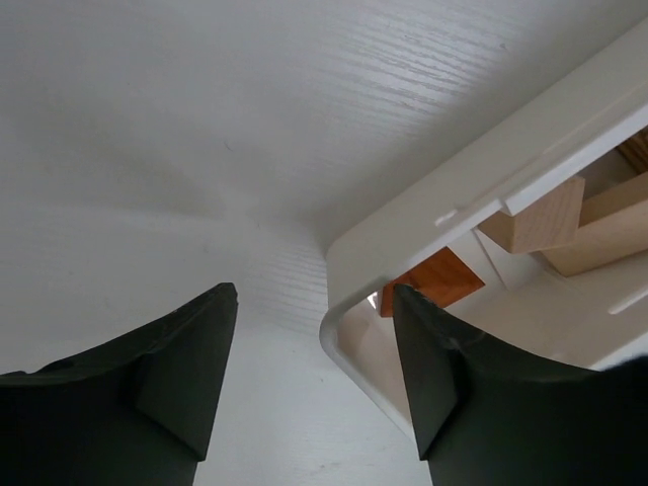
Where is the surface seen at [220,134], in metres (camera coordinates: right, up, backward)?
(-0.044, 0.047, -0.162)

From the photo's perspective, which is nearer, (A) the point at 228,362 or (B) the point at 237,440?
(A) the point at 228,362

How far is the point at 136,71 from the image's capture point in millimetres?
148

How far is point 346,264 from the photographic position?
6.11 inches

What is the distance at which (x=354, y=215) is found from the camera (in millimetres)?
184

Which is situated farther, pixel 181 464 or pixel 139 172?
pixel 139 172

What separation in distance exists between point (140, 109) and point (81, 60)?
0.082 feet

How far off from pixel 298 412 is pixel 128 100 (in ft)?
0.598

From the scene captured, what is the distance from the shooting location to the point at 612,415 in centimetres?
3.9

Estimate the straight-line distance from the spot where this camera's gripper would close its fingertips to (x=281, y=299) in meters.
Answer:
0.052

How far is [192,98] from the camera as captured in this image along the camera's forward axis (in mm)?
155

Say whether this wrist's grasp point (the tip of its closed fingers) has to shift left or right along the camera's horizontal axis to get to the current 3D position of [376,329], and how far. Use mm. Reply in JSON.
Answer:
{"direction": "right", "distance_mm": 31}

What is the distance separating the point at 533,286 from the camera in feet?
0.674

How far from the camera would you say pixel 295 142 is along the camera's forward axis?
16.7 cm

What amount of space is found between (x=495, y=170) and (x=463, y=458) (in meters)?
0.102

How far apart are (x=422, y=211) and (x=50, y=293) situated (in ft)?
0.556

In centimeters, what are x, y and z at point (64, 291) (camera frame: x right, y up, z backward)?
(-12.1, -1.9, -18.0)

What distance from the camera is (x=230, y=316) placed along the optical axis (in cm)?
14.4

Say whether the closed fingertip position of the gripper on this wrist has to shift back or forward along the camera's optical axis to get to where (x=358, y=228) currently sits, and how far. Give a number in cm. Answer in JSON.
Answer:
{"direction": "forward", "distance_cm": 3.0}

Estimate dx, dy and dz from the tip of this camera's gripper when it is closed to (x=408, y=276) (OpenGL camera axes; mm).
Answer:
(39, 5, -14)

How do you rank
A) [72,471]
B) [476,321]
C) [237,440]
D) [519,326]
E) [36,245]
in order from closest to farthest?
1. [72,471]
2. [36,245]
3. [519,326]
4. [476,321]
5. [237,440]

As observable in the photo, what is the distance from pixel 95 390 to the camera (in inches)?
2.45

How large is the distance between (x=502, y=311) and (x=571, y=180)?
0.079 meters

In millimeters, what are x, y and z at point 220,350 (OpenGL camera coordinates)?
(-35, -34, -131)

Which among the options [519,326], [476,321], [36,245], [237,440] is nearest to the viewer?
[36,245]

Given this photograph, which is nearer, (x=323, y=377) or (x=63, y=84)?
(x=63, y=84)
